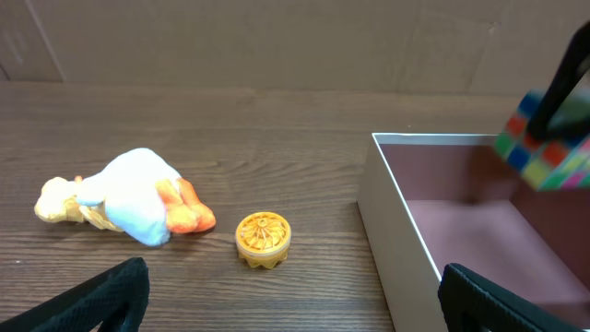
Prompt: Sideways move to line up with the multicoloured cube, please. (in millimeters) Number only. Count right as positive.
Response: 192

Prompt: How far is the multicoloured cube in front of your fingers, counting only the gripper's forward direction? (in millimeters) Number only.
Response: 131

